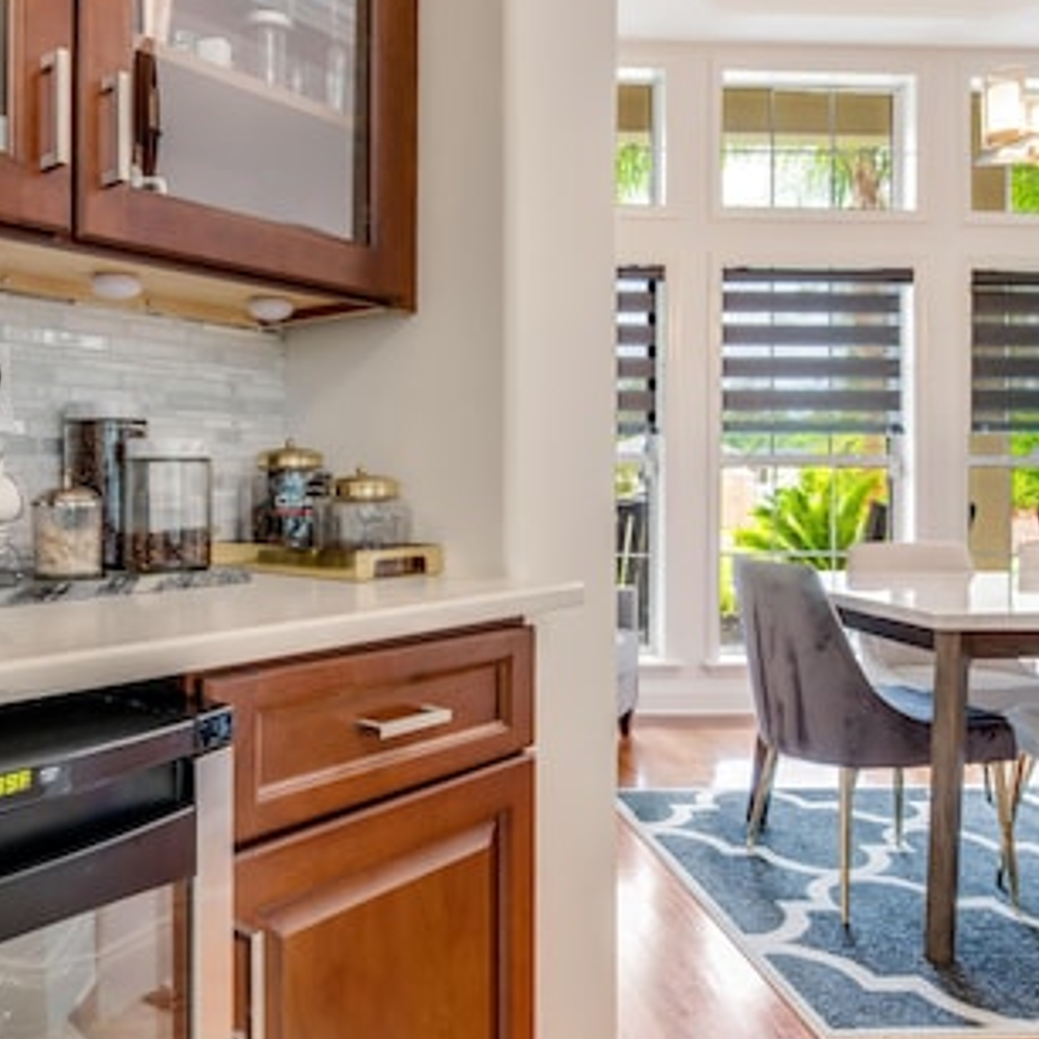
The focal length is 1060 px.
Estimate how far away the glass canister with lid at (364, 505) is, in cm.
158.3
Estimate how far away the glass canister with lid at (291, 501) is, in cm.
169.2
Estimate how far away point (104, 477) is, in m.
1.495
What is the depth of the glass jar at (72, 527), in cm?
137.7
